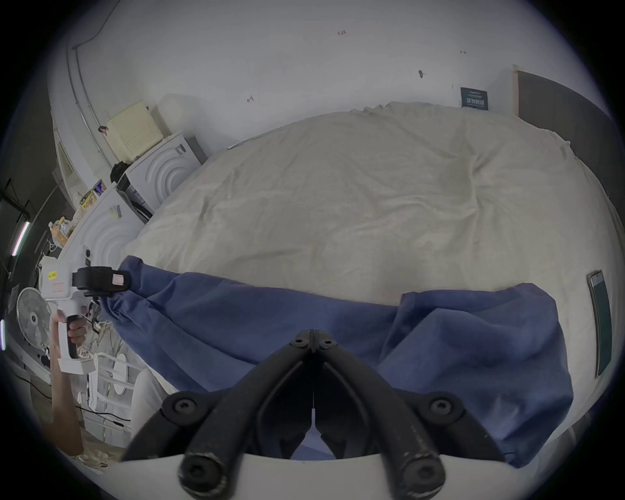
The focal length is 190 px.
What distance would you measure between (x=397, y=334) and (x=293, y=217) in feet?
0.731

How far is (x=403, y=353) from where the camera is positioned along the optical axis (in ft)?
0.397

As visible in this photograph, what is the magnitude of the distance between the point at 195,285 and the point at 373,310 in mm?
256

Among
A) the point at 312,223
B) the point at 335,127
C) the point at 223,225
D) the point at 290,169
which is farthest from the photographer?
the point at 335,127

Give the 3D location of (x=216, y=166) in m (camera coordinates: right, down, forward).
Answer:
(-0.470, -0.413, 0.771)

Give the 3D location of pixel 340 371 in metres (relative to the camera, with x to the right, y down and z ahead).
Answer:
(0.011, 0.048, 0.063)

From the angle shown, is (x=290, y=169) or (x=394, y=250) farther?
(x=290, y=169)

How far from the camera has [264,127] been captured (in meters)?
0.996

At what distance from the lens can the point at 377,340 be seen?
141mm

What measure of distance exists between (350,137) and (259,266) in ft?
1.400

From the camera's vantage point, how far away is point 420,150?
1.002 feet

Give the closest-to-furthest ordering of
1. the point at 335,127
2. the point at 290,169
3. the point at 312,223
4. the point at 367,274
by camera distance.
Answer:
the point at 367,274, the point at 312,223, the point at 290,169, the point at 335,127

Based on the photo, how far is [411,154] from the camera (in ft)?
1.003

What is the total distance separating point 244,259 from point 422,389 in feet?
0.875

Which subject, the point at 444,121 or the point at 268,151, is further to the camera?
the point at 268,151

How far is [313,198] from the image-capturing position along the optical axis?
30.6 cm

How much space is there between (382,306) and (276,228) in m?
0.196

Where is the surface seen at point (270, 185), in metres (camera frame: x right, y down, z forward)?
(-0.093, -0.143, 0.388)

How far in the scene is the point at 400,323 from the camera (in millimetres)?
139

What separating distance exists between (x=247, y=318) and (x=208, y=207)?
37.3 centimetres

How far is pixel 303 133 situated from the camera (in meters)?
0.614

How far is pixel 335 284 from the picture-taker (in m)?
0.196

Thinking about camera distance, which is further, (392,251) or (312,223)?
(312,223)
